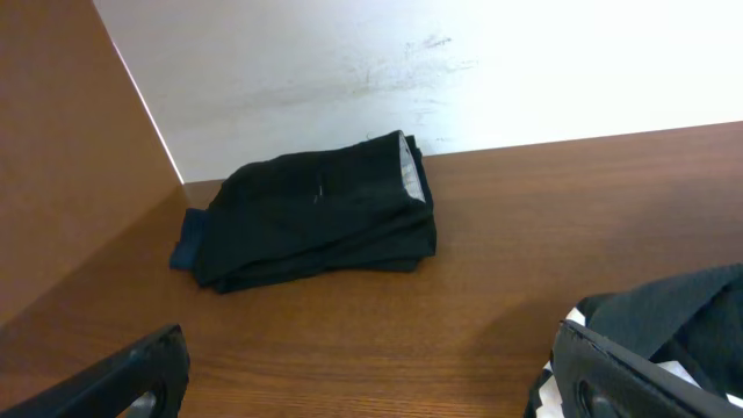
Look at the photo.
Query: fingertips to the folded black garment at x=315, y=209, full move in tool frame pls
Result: 2.4 inches left, 4.2 inches down and 11.6 inches forward
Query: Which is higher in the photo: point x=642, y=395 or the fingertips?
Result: The fingertips
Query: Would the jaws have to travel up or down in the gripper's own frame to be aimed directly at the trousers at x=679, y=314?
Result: Down
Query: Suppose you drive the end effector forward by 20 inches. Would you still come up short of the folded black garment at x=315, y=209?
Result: No
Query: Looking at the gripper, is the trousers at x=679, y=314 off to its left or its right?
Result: Right
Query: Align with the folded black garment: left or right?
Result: Left
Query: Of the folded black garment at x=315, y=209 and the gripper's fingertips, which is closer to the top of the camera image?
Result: The folded black garment at x=315, y=209
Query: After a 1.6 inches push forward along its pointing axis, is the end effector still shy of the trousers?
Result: Yes
